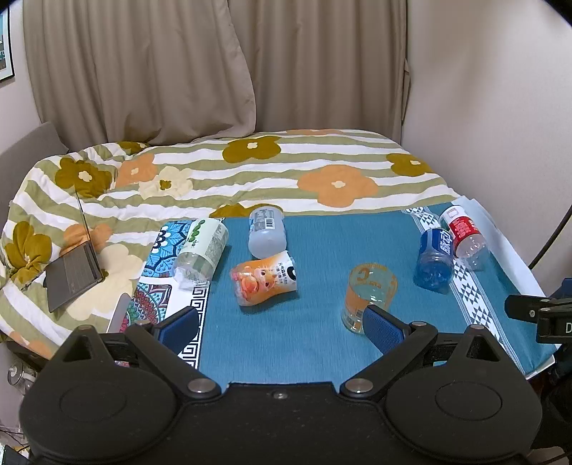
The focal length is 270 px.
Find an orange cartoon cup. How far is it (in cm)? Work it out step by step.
Location: (259, 280)
Opposite edges: (234, 287), (295, 270)
Apparent size = sqrt((295 - 234)^2 + (287 - 270)^2) = 63 px
True size: about 8.4 cm
Distance from the camera = focal length * true size / apparent size = 270 * 8.4 / 63 = 36.0 cm
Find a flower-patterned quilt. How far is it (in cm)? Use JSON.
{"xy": [132, 187], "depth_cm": 101.9}
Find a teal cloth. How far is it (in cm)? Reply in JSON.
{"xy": [292, 338], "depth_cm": 33.9}
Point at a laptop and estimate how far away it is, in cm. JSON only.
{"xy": [76, 272], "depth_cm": 66.6}
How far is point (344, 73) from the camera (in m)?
1.242
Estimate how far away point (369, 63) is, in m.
1.198
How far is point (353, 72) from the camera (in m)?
1.234
